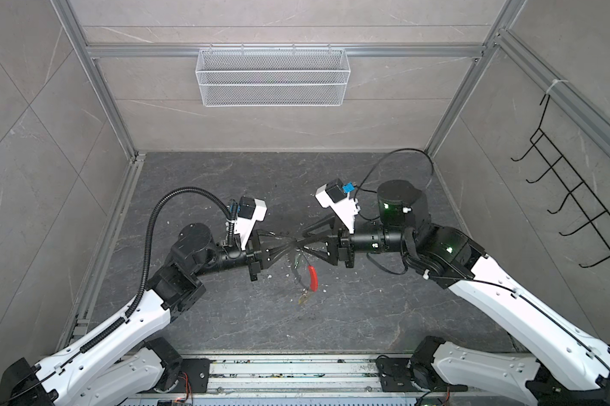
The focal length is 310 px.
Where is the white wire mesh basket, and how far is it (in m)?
(221, 73), 0.919 m
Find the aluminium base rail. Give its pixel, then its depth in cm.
(296, 374), 76.7 cm
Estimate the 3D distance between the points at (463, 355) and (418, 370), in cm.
10.5
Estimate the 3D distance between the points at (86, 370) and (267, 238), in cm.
33.3
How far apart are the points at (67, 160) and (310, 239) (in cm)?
73.2
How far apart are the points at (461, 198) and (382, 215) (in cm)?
77.9
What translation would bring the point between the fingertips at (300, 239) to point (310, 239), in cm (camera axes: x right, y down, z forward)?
1.5, -0.7, -4.0
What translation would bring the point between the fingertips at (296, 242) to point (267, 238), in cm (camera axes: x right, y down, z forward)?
-5.6, -1.3, -2.6
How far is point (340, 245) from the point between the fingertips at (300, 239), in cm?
9.9
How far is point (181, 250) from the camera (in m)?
0.51
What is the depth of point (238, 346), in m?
0.80
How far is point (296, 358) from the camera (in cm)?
77.8
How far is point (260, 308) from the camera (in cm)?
85.6
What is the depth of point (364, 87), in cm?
104.7
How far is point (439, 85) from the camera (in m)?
1.04
